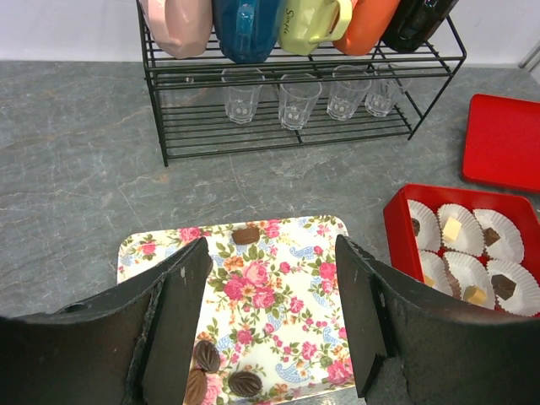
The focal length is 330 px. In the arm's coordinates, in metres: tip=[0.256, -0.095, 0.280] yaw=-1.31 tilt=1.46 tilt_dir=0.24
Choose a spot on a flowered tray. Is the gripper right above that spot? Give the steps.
Flowered tray: pixel (272, 316)
Going straight down, the gripper lands at: (239, 348)
Gap right in the picture ≈ 0.039 m
Gap up in the picture ≈ 0.036 m
Picture right, in the arm's axes = (cos(yaw), sin(yaw)) = (cos(-1.31), sin(-1.31)) = (0.258, -0.966)
Picture up, in the arm's axes = (-sin(yaw), cos(yaw)) = (0.966, 0.258)
Move = gap right × picture right + gap up × picture up = 0.039 × (0.258, -0.966) + 0.036 × (0.966, 0.258) = (0.045, -0.028) m
Goal = tip + move = (0.256, -0.095) + (0.045, -0.028) = (0.301, -0.123) m
Length of the move = √(0.045² + (-0.028)²) = 0.053 m
Lined up (within 0.02 m)? 0.053 ≥ 0.02, so no
